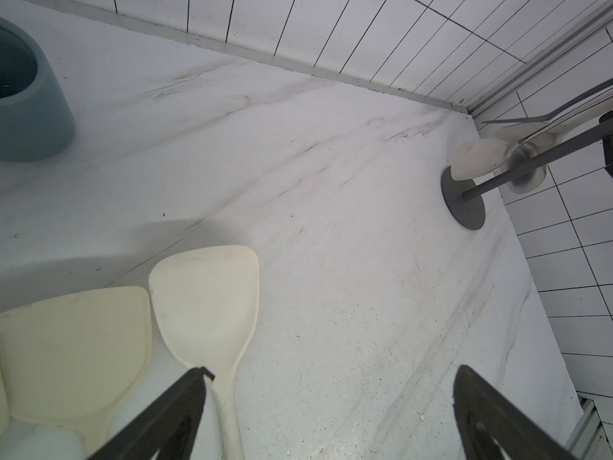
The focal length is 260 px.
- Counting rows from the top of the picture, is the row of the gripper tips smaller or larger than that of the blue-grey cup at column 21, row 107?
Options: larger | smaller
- larger
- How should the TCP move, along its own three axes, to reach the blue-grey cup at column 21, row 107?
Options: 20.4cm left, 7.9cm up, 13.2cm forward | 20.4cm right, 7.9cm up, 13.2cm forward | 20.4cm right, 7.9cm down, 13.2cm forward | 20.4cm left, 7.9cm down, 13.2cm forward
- 20.4cm left, 7.9cm up, 13.2cm forward
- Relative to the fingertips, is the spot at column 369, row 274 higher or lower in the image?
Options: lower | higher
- higher
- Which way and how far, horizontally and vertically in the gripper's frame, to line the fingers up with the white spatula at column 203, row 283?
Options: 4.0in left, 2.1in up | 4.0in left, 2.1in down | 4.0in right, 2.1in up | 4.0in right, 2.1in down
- 4.0in left, 2.1in down
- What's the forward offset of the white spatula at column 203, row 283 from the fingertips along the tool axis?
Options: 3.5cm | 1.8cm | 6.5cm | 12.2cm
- 12.2cm
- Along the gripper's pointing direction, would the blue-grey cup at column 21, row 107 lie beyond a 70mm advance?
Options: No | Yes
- Yes
